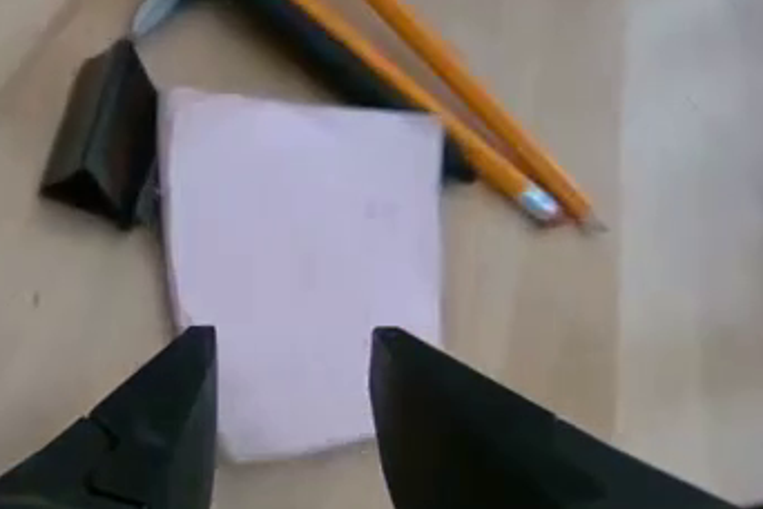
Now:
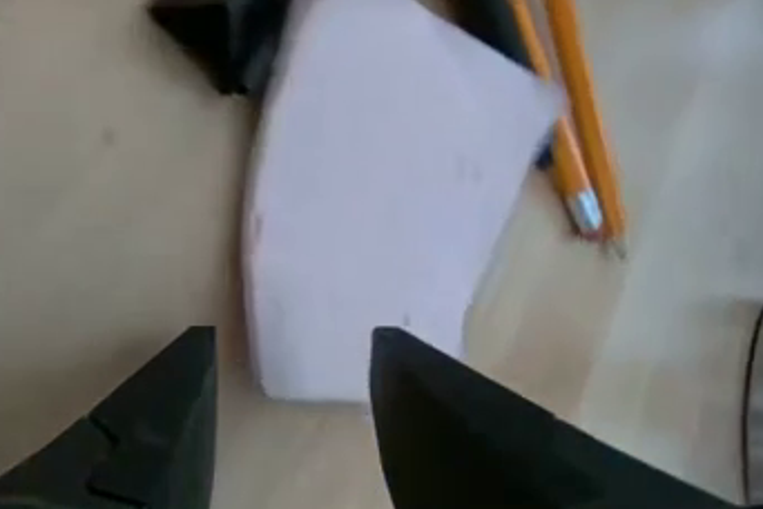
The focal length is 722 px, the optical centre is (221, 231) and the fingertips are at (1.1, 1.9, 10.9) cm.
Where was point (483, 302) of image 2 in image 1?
[457, 316]
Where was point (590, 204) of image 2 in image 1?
[538, 196]
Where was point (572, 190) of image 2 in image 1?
[514, 191]
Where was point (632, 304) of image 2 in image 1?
[636, 270]
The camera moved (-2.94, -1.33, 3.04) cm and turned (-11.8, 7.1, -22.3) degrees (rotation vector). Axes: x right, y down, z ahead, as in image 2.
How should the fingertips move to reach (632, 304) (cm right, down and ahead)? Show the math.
Match in image 1: (636, 270)
Lens distortion: small
With the camera's turn undone = (636, 270) rotated by (11.8, -7.1, 22.3) degrees = (508, 255)
Shift in x = 508 - 632 = -124 px
Pixels from centre = 508 - 221 = 287 px
Depth = (focal length * move right - pixels from centre * move ahead) / shift = (722 * (-2.94) - 287 * 3.04) / (-124) = (-2122.68 - 872.48) / (-124) = -2995.16 / (-124) = 24.2 cm
Right of the camera = (x - centre x) * depth / focal length = (632 - 221) * 24.2 / 722 = 13.8 cm
Down from the camera = (y - centre y) * depth / focal length = (304 - 231) * 24.2 / 722 = 2.4 cm
From the fingertips = (right, down, depth) - fingertips = (13.8, 2.4, 24.2) - (1.1, 1.9, 10.9) = (12.7, 0.5, 13.3) cm
Between the fingers? no
